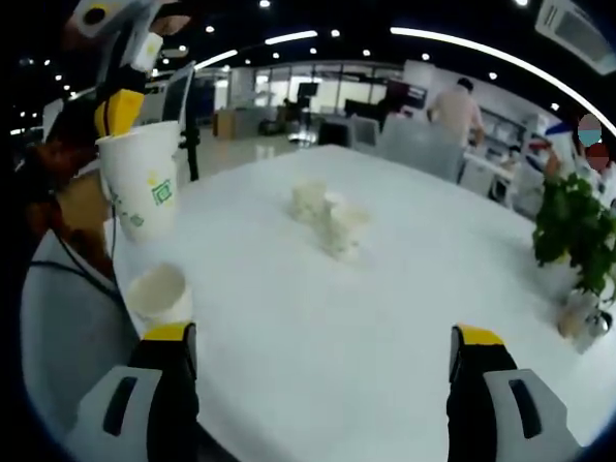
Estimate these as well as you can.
* **distance camera to the white table located at 372,320:** 28 centimeters
* **the tall paper cup located at 140,191 distance from the surface at 316,162:** 84 centimeters
* **range to the tall paper cup located at 140,191:** 11 centimeters
